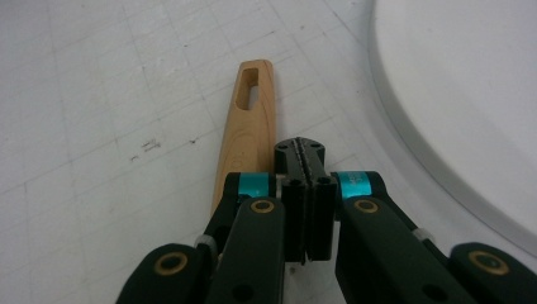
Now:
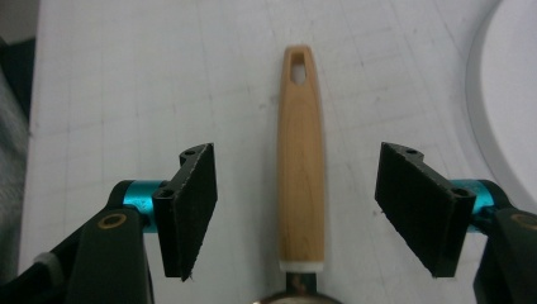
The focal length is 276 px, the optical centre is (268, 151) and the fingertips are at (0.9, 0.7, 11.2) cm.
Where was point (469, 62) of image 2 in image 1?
[369, 48]
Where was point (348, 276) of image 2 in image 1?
out of view
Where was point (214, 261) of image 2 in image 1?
out of view
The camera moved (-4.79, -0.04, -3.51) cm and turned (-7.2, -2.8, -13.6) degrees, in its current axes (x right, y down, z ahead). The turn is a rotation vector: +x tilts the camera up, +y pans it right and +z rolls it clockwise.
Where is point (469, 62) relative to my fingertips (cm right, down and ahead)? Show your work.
Same point in image 1: (369, 48)
Lens distortion: small
Without the rotation = (369, 48) rotated by (7.2, 2.8, 13.6) degrees = (418, 35)
Disparity in x = 418 - 469 = -51 px
Pixels from centre = 418 - 268 = 150 px
Depth = (focal length * move right - pixels from centre * move ahead) / disparity = (276 * (-4.79) - 150 * (-3.51)) / (-51) = (-1322.04 - (-526.5)) / (-51) = -795.54 / (-51) = 15.6 cm
Right of the camera ~ 11.5 cm
Down from the camera ~ -5.1 cm
From the fingertips = (right, down, depth) - fingertips = (11.5, -5.1, 15.6) - (0.9, 0.7, 11.2) = (10.6, -5.8, 4.4) cm
Is that point where the fingertips would close? no
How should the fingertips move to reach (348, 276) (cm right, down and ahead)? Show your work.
Same point in image 1: out of view, so can't triangulate
Depth by eye ~ 13.0 cm
Right of the camera = (x - centre x) * depth / focal length = (348 - 268) * 13.0 / 276 = 3.8 cm
Down from the camera = (y - centre y) * depth / focal length = (276 - 151) * 13.0 / 276 = 5.9 cm
From the fingertips = (right, down, depth) - fingertips = (3.8, 5.9, 13.0) - (0.9, 0.7, 11.2) = (2.9, 5.2, 1.8) cm
Is that point where the fingertips would close? no
